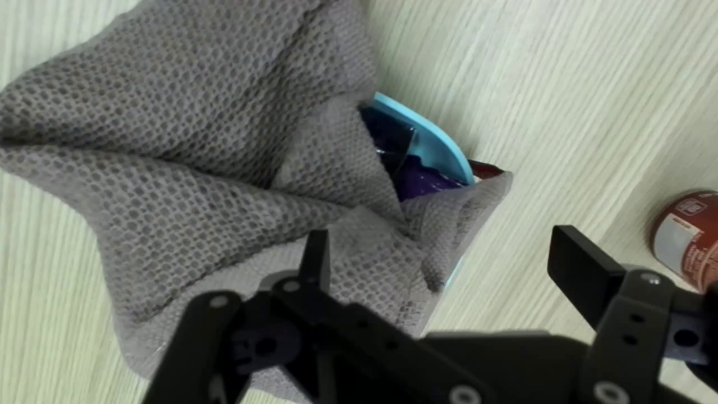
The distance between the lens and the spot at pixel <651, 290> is 10.7 centimeters.
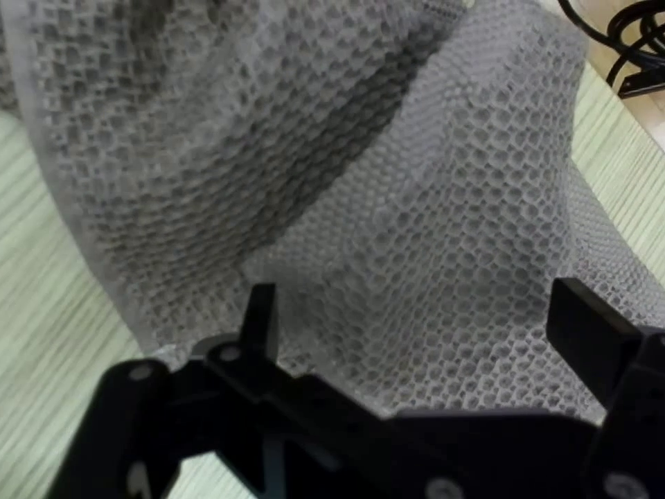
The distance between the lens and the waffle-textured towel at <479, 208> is 15.2 centimeters.
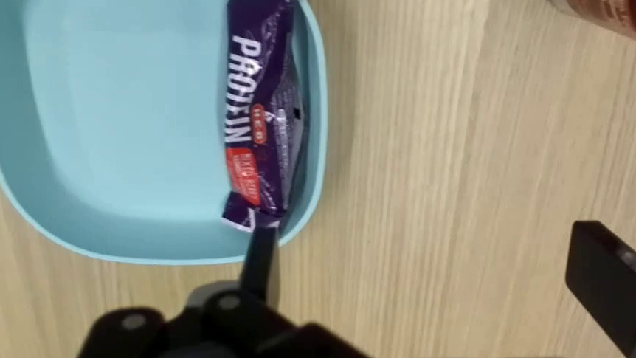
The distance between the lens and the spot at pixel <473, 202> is 35.0 centimeters.
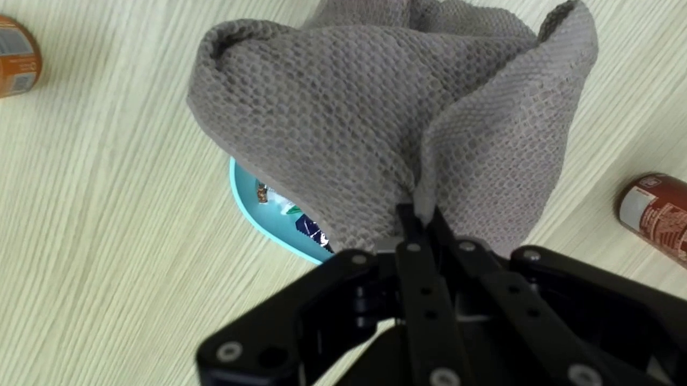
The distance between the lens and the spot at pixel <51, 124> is 30.2 centimeters.
